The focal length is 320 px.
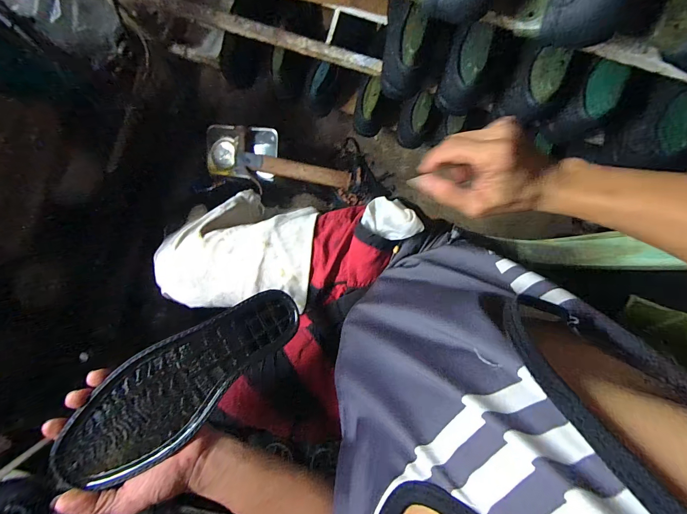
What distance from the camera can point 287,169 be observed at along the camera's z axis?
2.280ft

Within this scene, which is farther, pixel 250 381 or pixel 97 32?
pixel 97 32

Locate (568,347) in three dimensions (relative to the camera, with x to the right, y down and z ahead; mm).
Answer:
(178, 71, 255)

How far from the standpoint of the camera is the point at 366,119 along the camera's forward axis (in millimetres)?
707

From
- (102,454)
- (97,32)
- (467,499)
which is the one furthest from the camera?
(97,32)

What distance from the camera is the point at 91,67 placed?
65.2 centimetres

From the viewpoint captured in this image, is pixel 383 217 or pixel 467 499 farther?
pixel 383 217

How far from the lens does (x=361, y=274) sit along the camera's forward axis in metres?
0.451

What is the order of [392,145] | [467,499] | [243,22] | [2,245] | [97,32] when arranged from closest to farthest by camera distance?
[467,499], [2,245], [243,22], [97,32], [392,145]

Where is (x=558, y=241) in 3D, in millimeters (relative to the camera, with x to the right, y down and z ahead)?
(336, -24, 498)

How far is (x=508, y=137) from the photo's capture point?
0.892 feet

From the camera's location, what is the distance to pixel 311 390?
0.514 metres

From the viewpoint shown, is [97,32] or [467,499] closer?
[467,499]

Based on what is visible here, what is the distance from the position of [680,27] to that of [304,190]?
76.4 cm

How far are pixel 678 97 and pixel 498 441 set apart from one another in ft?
2.085

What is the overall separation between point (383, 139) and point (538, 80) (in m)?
0.469

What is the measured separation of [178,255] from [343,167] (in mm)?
587

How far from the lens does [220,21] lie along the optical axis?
1.880 ft

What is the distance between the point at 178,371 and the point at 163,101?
78.8 centimetres

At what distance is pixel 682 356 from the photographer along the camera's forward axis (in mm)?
353

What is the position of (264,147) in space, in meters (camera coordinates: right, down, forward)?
(-0.173, -0.240, 0.690)

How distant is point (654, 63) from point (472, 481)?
50.6 cm

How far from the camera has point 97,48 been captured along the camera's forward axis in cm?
65.4
